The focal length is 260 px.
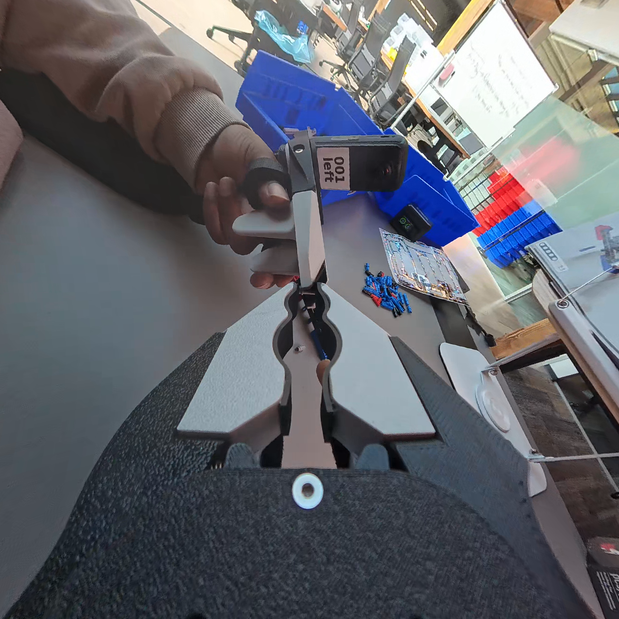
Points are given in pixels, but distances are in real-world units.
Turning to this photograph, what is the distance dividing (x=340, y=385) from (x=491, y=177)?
620.6 centimetres

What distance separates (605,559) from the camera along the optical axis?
0.356m

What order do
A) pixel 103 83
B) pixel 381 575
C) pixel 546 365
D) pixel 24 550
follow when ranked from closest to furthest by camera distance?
1. pixel 381 575
2. pixel 24 550
3. pixel 103 83
4. pixel 546 365

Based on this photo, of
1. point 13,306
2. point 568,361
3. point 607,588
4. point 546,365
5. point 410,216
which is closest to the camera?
point 13,306

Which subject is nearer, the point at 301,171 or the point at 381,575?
the point at 381,575

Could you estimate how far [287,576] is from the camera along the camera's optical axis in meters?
0.040

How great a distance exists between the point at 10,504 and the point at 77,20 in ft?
1.098

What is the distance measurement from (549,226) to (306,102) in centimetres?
496.8

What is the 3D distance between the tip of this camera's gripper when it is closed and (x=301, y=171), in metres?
0.078

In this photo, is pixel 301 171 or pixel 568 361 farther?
pixel 568 361

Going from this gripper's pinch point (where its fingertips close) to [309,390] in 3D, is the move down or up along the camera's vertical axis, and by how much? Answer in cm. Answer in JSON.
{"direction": "down", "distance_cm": 9.3}

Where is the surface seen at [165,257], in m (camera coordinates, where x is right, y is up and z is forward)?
(-0.131, 0.048, 0.237)

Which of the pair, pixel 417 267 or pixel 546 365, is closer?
pixel 417 267

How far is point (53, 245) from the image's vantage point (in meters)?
0.191

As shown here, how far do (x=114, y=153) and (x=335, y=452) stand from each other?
343 mm

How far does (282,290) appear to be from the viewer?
122 millimetres

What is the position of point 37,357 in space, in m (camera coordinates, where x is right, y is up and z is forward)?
(-0.163, -0.029, 0.155)

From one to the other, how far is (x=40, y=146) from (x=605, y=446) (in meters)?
4.508

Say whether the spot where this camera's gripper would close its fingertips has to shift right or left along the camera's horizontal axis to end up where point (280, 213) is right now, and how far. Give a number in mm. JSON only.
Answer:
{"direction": "left", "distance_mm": 19}

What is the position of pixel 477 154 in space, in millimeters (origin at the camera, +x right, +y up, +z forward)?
(2901, 2683, 4489)

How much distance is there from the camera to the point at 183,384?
0.076 metres

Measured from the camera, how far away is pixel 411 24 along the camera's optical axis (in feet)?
13.036

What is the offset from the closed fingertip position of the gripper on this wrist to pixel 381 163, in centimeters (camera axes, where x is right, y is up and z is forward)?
(6.4, 11.5, 7.8)

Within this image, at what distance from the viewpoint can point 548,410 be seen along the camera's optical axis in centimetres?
247.3

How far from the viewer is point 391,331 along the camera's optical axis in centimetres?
38.3

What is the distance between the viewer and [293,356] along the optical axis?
10.31 inches

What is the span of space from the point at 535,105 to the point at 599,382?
333.8 centimetres
